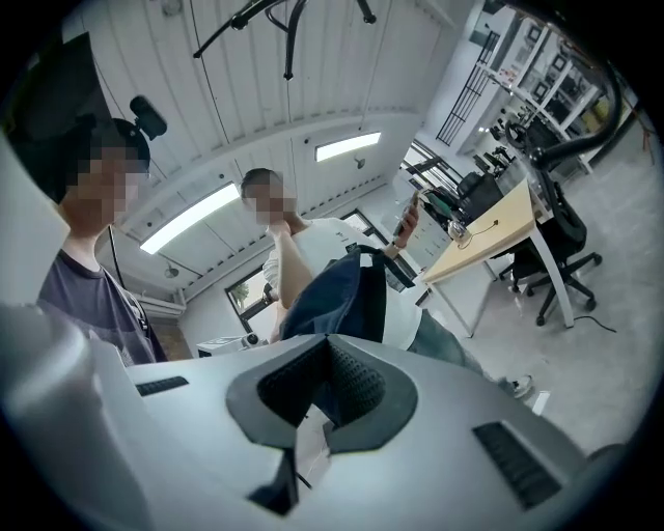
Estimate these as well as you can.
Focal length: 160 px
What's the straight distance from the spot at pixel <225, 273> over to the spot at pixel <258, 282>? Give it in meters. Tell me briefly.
Roughly 0.72 m.

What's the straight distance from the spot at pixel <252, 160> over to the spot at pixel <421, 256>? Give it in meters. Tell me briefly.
Roughly 3.45 m.

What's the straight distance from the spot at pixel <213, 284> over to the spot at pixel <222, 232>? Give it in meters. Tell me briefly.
Roughly 1.38 m.

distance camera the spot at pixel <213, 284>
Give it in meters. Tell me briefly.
It's about 2.91 m away.

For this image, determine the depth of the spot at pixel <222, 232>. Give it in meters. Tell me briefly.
Close to 2.26 m.

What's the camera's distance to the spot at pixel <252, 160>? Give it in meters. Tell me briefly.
Somewhere near 1.65 m.

